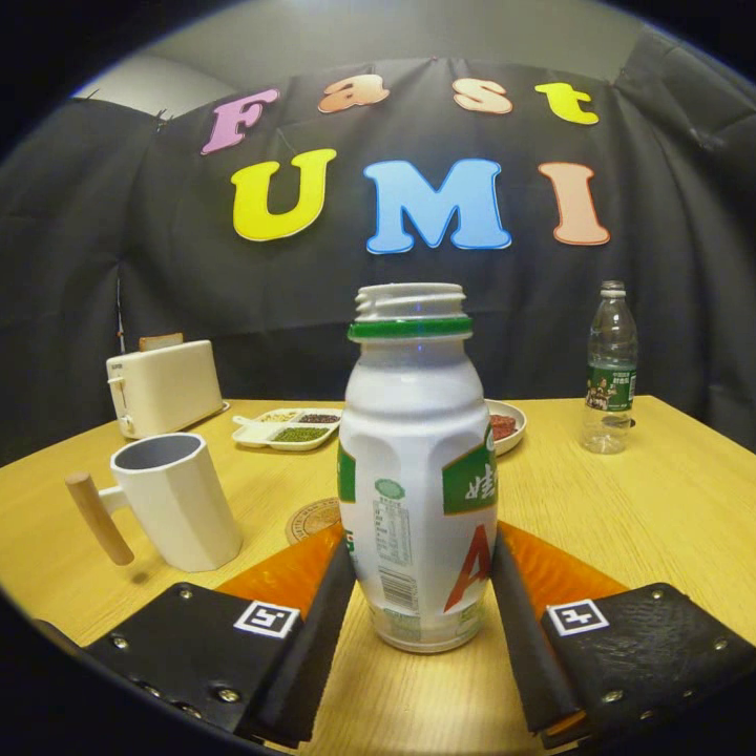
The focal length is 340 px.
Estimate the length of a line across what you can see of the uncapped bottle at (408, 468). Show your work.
Real size ≈ 5.0 cm
Endpoints: (338, 468), (496, 468)
Size in pixels = 496 - 338 = 158 px
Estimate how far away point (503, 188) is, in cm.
72.4
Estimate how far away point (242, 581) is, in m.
0.084
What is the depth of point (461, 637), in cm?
12.2
